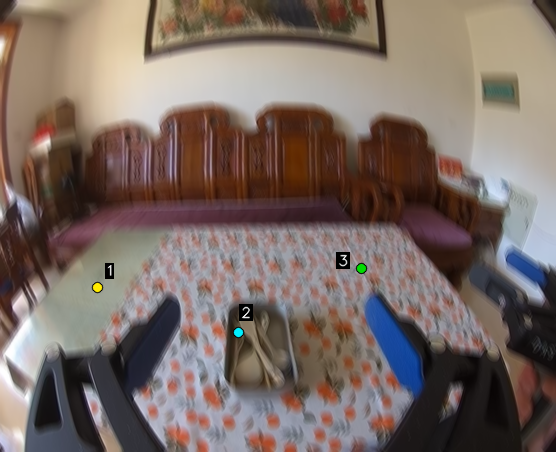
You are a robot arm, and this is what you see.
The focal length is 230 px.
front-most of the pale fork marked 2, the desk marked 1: the pale fork
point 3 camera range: 0.681 m
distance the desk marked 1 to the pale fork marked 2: 0.488 m
